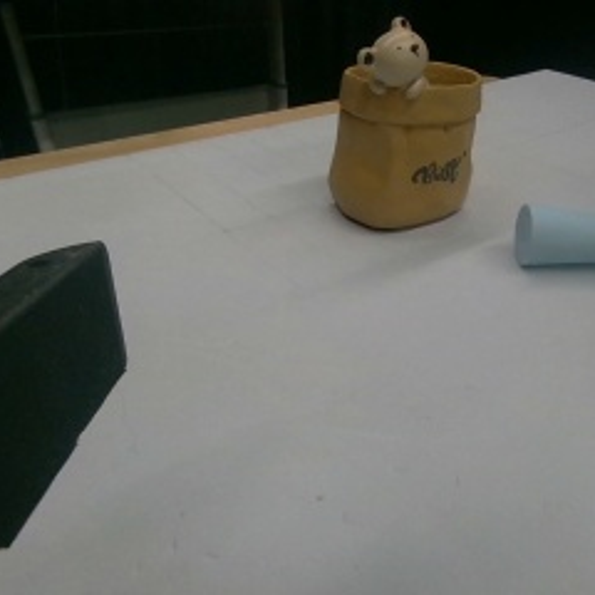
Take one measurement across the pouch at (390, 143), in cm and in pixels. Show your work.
Physical size ≈ 7.3 cm
Edges: (339, 137), (469, 153)
Size in the image = √((469 - 339)² + (153 - 137)²) = 131 px
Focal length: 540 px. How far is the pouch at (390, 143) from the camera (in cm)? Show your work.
Distance from the camera = focal length · physical size / size in the image = 540 · 7.3 / 131 = 30.1 cm
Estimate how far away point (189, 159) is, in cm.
39.0
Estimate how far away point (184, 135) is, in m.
0.503
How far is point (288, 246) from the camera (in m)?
0.288
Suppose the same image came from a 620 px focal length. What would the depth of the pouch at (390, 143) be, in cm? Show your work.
Distance from the camera = focal length · physical size / size in the image = 620 · 7.3 / 131 = 34.5 cm
